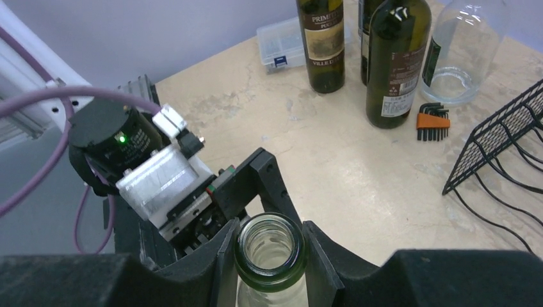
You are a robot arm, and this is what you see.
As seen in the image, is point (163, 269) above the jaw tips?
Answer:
No.
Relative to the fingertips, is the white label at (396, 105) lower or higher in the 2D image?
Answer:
Higher.
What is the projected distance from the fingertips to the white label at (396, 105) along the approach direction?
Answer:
11.4 in.
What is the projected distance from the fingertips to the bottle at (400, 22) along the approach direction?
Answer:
10.7 in.
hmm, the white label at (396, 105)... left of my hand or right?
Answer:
Right.
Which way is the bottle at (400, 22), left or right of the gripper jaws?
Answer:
Right.
